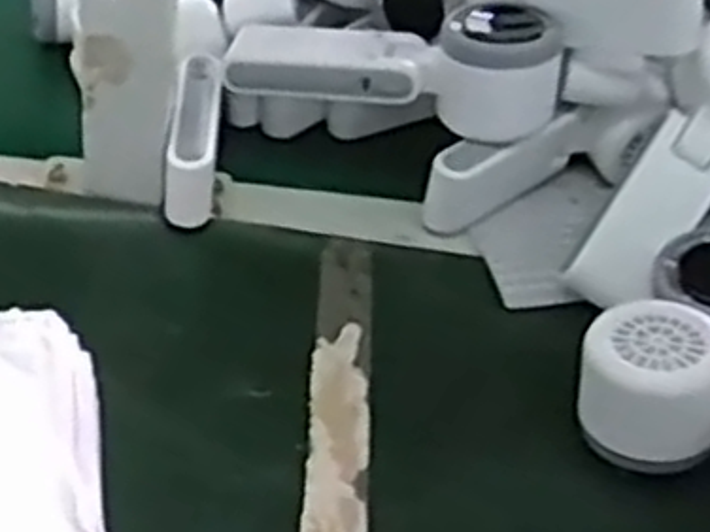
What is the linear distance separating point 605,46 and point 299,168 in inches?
6.67

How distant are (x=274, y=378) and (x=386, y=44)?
190 mm

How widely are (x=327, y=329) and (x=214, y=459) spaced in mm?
93

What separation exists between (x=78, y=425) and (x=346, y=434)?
12.4 cm

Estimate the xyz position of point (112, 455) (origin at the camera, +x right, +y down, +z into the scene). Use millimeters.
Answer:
(-102, 80, 495)

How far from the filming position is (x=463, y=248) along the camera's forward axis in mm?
624

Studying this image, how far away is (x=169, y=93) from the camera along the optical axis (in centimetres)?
60.3

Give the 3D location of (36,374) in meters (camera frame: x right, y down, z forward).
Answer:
(-0.129, 0.044, 0.471)

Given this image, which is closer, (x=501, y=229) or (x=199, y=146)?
(x=199, y=146)

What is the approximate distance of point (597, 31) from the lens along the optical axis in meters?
0.609

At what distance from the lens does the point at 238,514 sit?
0.489m

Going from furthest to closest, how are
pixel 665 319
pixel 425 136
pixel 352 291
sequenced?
pixel 425 136 → pixel 352 291 → pixel 665 319

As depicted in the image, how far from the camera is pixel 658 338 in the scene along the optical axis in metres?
0.520

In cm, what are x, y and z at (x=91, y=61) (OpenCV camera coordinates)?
(-12.2, -9.5, 54.5)

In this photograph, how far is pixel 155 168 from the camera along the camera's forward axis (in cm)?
58.8

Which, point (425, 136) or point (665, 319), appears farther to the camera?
point (425, 136)

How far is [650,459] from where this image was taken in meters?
0.529

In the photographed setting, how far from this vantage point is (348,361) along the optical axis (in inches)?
21.92

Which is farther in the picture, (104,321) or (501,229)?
(501,229)

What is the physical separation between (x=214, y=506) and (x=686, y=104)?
309 mm

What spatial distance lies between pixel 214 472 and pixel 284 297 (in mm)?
107

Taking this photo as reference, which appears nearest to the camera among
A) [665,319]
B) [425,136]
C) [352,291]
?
[665,319]

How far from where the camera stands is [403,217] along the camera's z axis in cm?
63.0
